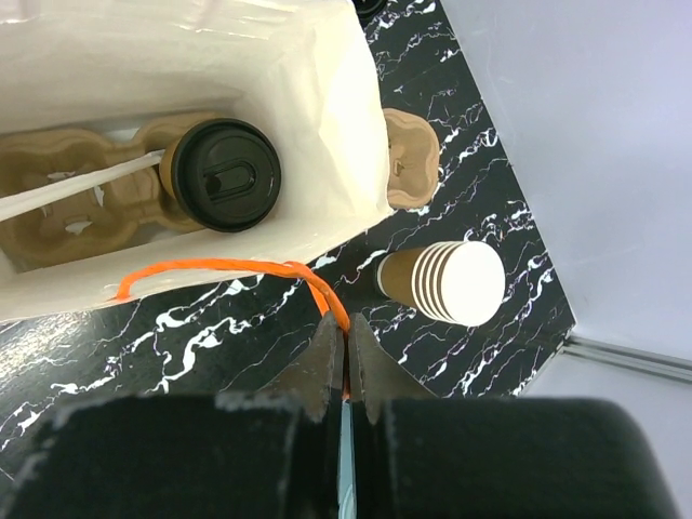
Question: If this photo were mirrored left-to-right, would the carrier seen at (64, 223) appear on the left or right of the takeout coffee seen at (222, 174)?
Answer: right

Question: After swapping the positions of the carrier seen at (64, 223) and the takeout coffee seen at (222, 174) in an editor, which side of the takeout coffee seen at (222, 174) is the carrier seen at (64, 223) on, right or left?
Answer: right

